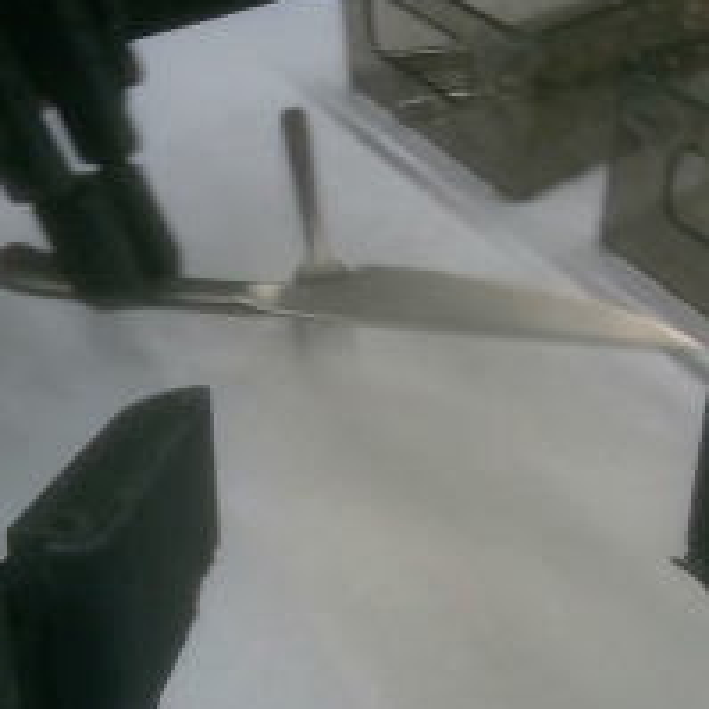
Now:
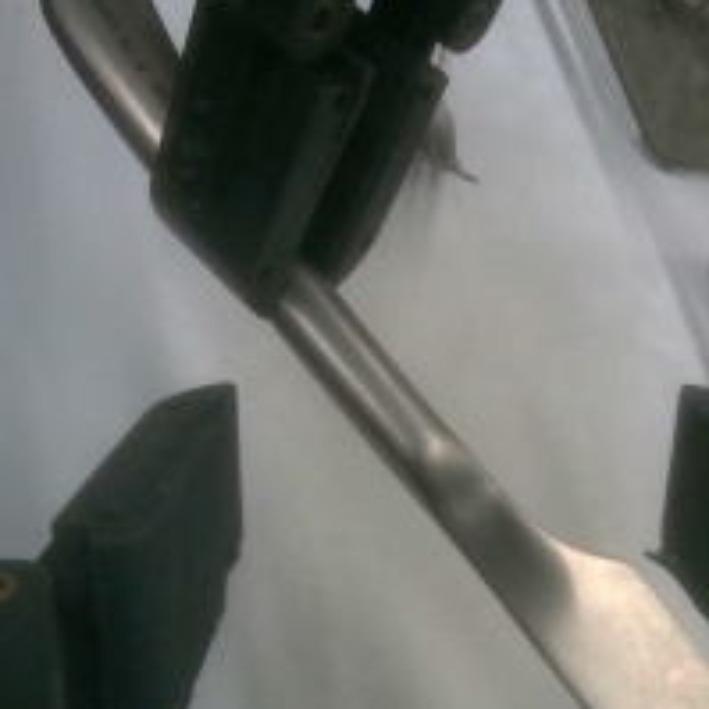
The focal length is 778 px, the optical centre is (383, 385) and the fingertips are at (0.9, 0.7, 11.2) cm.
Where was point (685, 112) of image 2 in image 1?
[510, 153]
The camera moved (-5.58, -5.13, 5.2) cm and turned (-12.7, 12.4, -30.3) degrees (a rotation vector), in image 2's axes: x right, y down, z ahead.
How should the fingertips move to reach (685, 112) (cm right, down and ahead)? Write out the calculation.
Match in image 1: (510, 153)
Lens distortion: small
Without the rotation = (510, 153) rotated by (12.7, -12.4, 30.3) degrees = (503, 27)
Shift in x = 503 - 685 = -182 px
Pixels from centre = 503 - 383 = 120 px
Depth = (focal length * move right - pixels from centre * move ahead) / shift = (778 * (-5.58) - 120 * 5.2) / (-182) = (-4341.24 - 624) / (-182) = -4965.24 / (-182) = 27.3 cm
Right of the camera: about 10.7 cm
Down from the camera: about -9.7 cm
From the fingertips = (right, down, depth) - fingertips = (10.7, -9.7, 27.3) - (0.9, 0.7, 11.2) = (9.8, -10.4, 16.1) cm
Between the fingers? no
